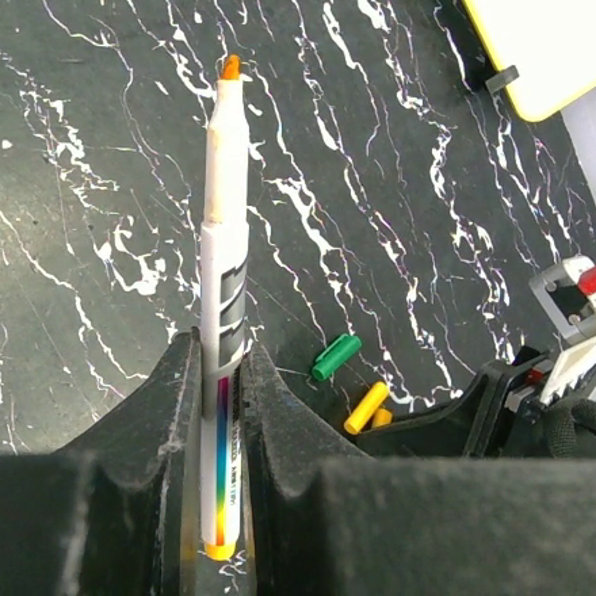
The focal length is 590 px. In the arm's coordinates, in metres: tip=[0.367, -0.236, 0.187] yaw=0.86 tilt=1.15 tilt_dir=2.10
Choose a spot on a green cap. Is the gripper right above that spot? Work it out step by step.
Green cap: at (346, 346)
Spot straight below the gripper: (25, 363)
Gap right in the image ~ 0.209 m
Gap up in the image ~ 0.015 m
Image right, in the arm's axes = (cos(yaw), sin(yaw)) = (cos(0.86), sin(0.86)) = (0.652, 0.758)
Image up, in the arm's axes = (-sin(yaw), cos(yaw)) = (-0.758, 0.652)
Move = gap right * image right + gap up * image up = 0.209 * (0.652, 0.758) + 0.015 * (-0.758, 0.652) = (0.125, 0.168) m
New position = tip + move = (0.367, -0.236) + (0.125, 0.168) = (0.492, -0.068) m
Length of the move = sqrt(0.125**2 + 0.168**2) = 0.209 m
Lined up (within 0.02 m)? 0.209 >= 0.02, so no
